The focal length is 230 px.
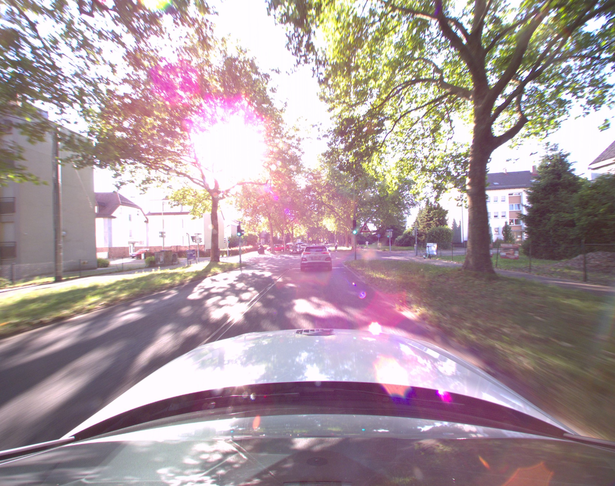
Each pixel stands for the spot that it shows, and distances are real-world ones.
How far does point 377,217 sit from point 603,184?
3344 centimetres

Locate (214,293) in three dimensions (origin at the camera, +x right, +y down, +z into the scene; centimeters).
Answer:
(-314, 165, 742)

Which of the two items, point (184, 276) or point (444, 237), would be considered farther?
point (444, 237)

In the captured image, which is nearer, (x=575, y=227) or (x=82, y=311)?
(x=82, y=311)

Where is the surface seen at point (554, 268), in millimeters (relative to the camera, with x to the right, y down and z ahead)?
(13127, 1428, 12466)

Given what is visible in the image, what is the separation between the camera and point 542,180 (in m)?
18.3

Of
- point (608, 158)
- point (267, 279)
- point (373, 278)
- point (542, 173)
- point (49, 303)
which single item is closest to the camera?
point (49, 303)

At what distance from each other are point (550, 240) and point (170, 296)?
82.3ft

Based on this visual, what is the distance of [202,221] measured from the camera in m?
40.1

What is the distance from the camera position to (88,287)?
8557 millimetres

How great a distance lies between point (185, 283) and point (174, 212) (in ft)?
118

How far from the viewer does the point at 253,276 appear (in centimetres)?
1143

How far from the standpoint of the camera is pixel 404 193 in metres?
35.7

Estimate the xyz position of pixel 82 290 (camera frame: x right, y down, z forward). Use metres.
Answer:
(-7.87, 1.65, 7.89)

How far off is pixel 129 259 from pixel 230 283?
39.2 metres

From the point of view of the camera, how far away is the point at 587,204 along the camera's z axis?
49.2 ft

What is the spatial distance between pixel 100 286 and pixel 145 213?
37.8m

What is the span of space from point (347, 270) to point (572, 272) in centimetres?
1074

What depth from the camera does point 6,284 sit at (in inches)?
420

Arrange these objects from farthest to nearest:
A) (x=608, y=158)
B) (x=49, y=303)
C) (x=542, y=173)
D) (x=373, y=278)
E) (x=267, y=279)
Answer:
1. (x=542, y=173)
2. (x=608, y=158)
3. (x=267, y=279)
4. (x=373, y=278)
5. (x=49, y=303)

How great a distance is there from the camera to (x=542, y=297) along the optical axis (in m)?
4.92

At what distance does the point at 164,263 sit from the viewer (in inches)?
821

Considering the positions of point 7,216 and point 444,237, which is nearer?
point 7,216
